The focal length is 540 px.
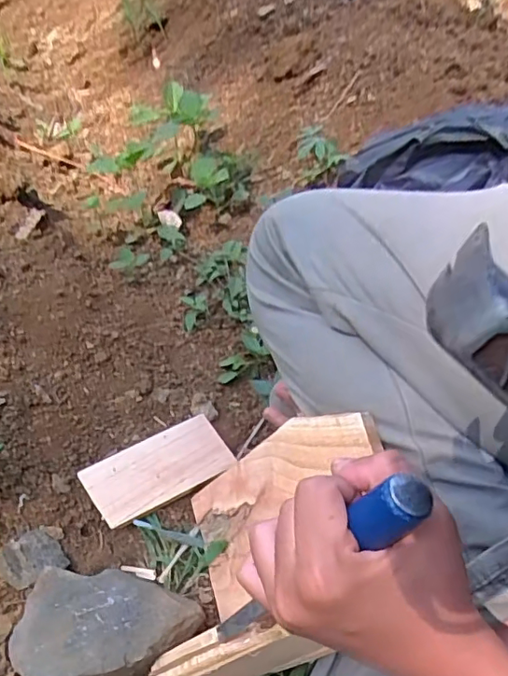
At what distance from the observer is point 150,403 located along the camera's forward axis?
2.027 ft

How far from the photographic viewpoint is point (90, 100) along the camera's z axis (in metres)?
1.387

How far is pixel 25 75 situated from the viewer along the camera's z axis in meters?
1.496

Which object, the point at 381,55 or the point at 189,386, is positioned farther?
the point at 381,55

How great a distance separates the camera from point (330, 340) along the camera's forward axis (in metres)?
0.483

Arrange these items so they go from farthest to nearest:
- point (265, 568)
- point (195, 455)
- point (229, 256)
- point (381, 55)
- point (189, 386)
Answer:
point (381, 55), point (229, 256), point (189, 386), point (195, 455), point (265, 568)

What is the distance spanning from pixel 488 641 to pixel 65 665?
0.320 m

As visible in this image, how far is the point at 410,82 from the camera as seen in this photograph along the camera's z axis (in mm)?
921

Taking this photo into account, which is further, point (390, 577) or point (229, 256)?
point (229, 256)

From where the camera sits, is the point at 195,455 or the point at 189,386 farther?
the point at 189,386

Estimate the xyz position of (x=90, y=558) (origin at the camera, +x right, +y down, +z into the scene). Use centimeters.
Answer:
(-16.8, 22.4, 50.3)

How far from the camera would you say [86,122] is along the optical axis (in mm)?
1302

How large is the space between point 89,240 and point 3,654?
61.5 centimetres

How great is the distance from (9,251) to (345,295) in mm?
468

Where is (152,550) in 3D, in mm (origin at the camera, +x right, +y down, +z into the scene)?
(-103, 217, 514)

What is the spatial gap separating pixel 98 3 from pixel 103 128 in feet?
1.604

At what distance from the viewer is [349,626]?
226mm

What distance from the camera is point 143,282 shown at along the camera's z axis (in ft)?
2.679

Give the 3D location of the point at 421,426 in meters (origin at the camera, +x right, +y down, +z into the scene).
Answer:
(0.132, 0.077, 0.457)

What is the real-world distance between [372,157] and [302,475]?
0.405 meters

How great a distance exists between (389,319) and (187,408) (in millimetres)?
262

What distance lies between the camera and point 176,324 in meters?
0.763

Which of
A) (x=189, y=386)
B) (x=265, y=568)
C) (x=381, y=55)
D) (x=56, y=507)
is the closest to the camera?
(x=265, y=568)
